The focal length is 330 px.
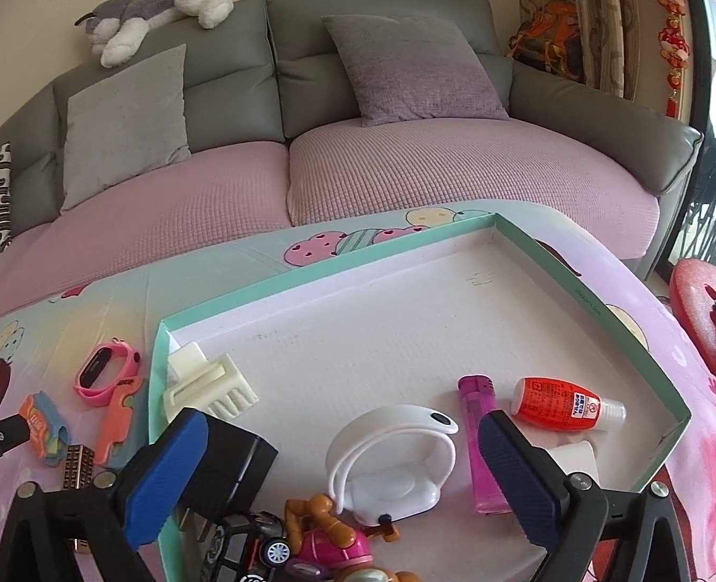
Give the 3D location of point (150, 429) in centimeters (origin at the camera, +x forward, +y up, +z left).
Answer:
(14.4, -7.6, 11.6)

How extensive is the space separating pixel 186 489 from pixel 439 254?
246 mm

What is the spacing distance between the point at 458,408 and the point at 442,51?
2.863 ft

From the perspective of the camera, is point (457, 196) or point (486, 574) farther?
point (457, 196)

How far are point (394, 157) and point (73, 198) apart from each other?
0.786m

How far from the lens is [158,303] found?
0.267 metres

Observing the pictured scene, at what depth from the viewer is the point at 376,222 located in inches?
13.23

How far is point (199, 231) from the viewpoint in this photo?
0.397m

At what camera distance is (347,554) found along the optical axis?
0.101 metres

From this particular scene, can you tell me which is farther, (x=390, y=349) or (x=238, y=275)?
(x=238, y=275)

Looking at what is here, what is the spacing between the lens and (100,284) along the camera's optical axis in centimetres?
30.6

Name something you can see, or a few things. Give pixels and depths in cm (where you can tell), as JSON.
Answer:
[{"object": "white watch", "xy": [387, 467], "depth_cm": 13.7}, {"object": "plush dog", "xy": [159, 5]}, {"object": "grey sofa", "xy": [387, 2]}, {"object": "red stool", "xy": [706, 302]}, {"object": "white hair clip", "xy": [207, 392], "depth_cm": 15.7}, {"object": "teal-rimmed tray", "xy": [324, 281], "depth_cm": 24.2}]

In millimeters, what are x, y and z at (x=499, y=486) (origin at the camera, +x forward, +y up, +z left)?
(82, -59, -45)

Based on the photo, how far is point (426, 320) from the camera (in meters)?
0.222

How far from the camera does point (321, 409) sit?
180 millimetres

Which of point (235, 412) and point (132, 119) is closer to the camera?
point (235, 412)

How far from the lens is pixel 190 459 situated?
8.4 centimetres

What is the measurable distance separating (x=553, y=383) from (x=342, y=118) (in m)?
0.825
